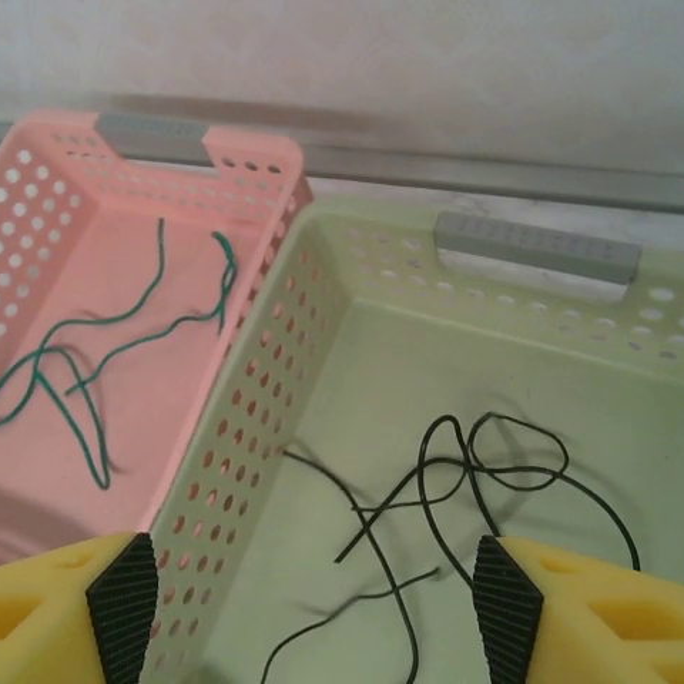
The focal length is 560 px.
Question: Image-frame direction for moving the pale green basket seen at column 366, row 341 into line with the gripper: left or right?
Answer: Left.

Question: Along the horizontal axis of the image, is the pink basket seen at column 50, row 241 left or right of the pale green basket seen at column 366, row 341?
Answer: Left.

Question: If the gripper moves 40cm straight forward, do its fingertips overshoot the position level with the pale green basket seen at column 366, row 341?
Answer: Yes.

